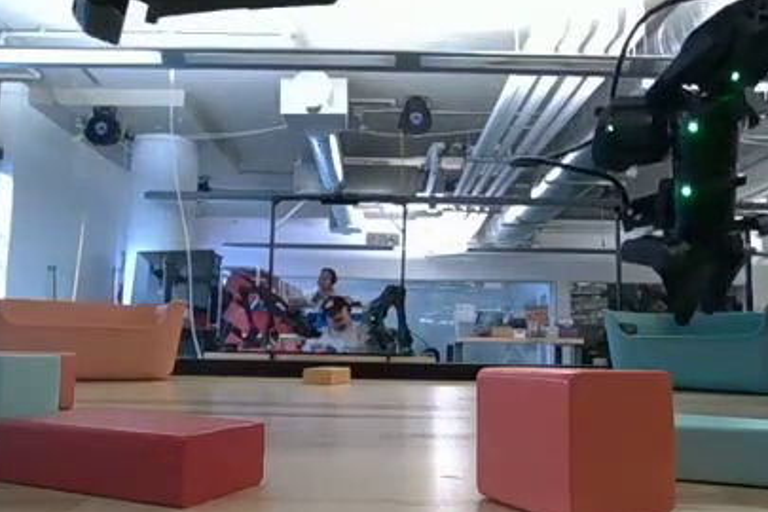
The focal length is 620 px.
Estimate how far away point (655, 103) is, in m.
0.598
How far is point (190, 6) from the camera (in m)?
0.245
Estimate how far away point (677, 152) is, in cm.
58.1
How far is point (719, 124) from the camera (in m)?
0.551
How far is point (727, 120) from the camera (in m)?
0.550
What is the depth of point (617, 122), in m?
0.621
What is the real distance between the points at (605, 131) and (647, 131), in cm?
4.4
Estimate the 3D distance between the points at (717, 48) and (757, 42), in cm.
3.1
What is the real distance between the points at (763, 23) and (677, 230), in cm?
18.8
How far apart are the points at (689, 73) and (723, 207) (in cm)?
12.7
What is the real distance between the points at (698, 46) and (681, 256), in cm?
18.8
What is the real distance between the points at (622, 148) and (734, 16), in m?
0.143
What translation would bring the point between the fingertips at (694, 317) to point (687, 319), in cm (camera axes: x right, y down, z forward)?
-1.8, 0.1, -2.1
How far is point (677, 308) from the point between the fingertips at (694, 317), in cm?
3.4
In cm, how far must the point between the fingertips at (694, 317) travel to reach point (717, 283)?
4.1
